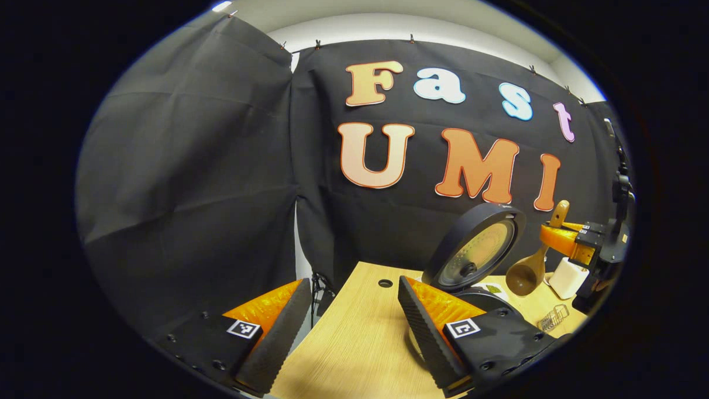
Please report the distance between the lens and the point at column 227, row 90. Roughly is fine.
45 centimeters
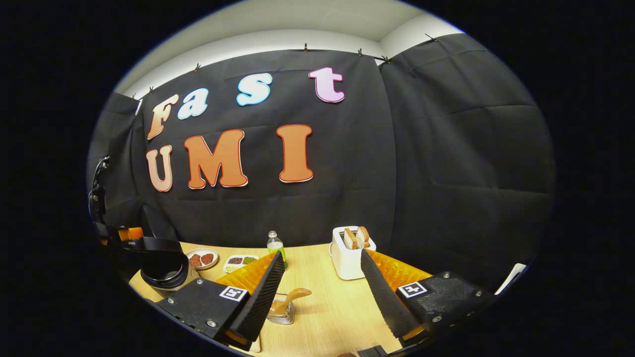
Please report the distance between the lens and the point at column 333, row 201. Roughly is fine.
78 centimeters
